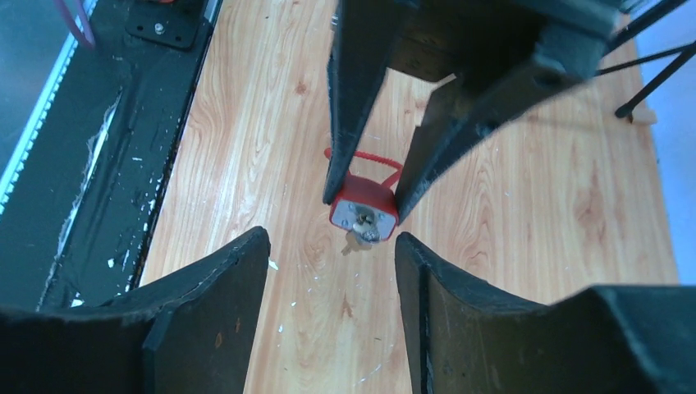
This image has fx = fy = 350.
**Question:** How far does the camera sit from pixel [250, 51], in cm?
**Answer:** It's about 42.9 centimeters away.

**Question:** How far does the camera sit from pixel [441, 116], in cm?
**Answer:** It's about 15.6 centimeters away.

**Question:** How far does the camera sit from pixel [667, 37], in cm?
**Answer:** It's about 63.3 centimeters away.

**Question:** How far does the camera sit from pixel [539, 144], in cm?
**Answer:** It's about 51.5 centimeters away.

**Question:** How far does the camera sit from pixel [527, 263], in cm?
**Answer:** It's about 45.1 centimeters away.

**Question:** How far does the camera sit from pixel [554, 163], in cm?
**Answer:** It's about 51.3 centimeters away.

